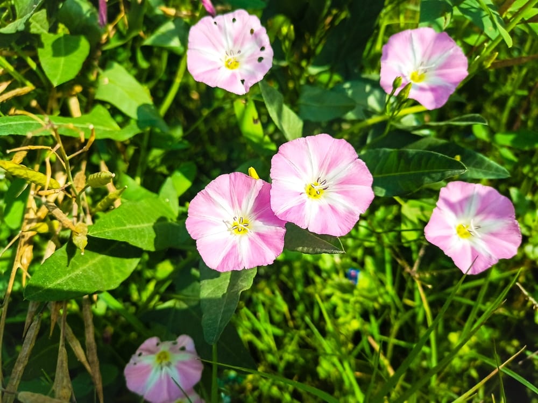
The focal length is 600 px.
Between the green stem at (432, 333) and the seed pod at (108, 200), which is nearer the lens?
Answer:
the seed pod
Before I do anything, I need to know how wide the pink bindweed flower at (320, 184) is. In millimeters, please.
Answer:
26mm
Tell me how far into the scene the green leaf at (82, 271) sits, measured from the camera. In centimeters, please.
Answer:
15.5cm
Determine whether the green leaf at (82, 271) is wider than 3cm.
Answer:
nope
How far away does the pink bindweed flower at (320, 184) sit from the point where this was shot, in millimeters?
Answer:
156mm
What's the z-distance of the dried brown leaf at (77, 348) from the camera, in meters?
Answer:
0.161m
